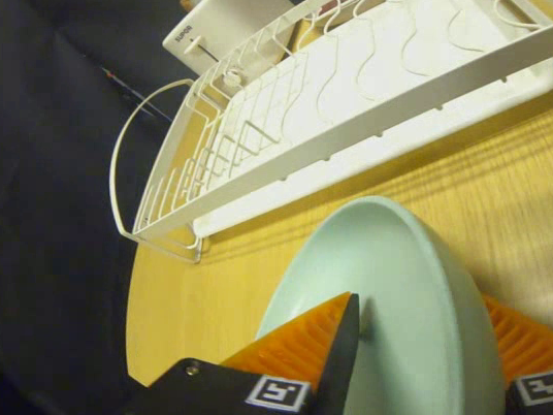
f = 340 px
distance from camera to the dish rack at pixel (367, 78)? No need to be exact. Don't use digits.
Two hundred ninety-one millimetres
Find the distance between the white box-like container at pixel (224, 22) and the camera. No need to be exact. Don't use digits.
Three hundred eighty-three millimetres
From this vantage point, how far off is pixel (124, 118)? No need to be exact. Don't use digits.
Nine hundred three millimetres
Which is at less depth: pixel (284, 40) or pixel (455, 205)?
Pixel (455, 205)
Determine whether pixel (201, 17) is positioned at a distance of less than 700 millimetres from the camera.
Yes
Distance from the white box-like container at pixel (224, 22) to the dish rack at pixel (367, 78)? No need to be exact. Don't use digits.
Two hundred thirty-two millimetres
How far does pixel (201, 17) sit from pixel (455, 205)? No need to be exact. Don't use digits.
Three hundred ninety-nine millimetres
